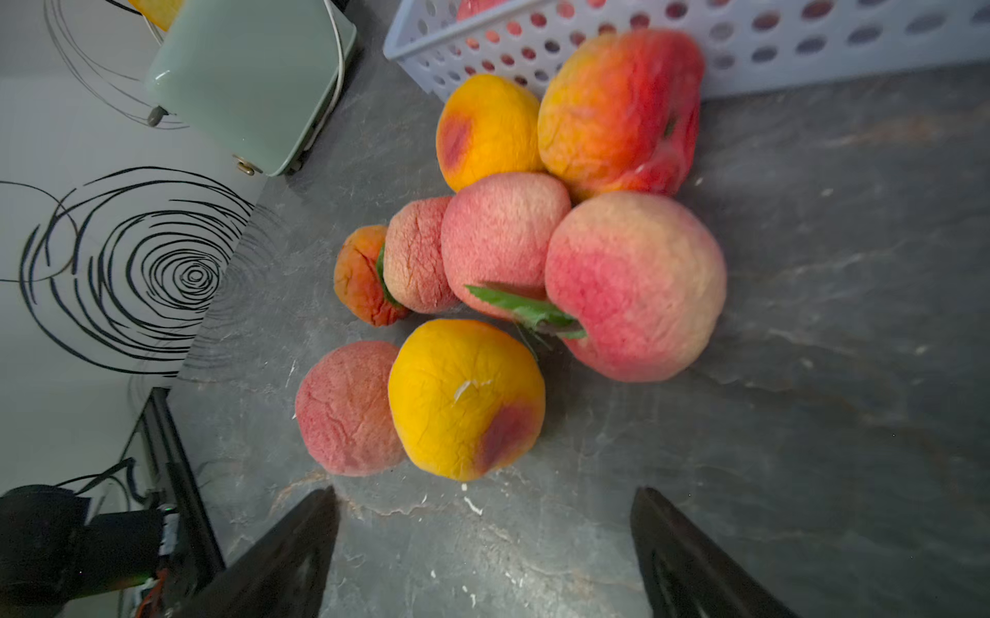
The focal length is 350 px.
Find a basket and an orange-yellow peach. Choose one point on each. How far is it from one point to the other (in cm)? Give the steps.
Basket: at (771, 44), depth ≈ 14.0 cm
Orange-yellow peach: at (616, 127), depth ≈ 13.4 cm
Offset in the image plane ≈ 7.4 cm
Depth offset = 14.0 − 13.4 = 0.6 cm
Distance = √(offset in the image plane² + depth offset²) = √(7.4² + 0.6²) = 7.4 cm
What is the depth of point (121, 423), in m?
0.558
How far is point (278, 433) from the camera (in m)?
0.322
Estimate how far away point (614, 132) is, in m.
0.135
